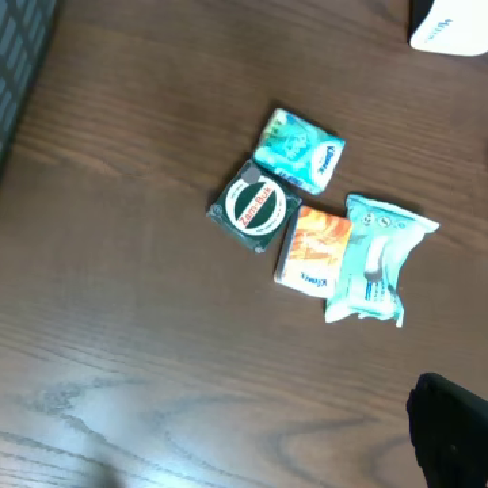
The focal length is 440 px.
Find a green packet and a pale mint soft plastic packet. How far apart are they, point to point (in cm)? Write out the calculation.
Green packet: pixel (254, 208), depth ~ 40.3 cm
Pale mint soft plastic packet: pixel (389, 229), depth ~ 40.0 cm
Difference across the image ~ 12.5 cm
Depth difference = 40.3 - 40.0 = 0.3 cm
Distance = sqrt(difference across the image**2 + depth difference**2) = sqrt(12.5**2 + 0.3**2) = 12.5 cm
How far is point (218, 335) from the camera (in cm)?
41.7
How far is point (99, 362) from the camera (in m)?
0.406
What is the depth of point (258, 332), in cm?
42.0
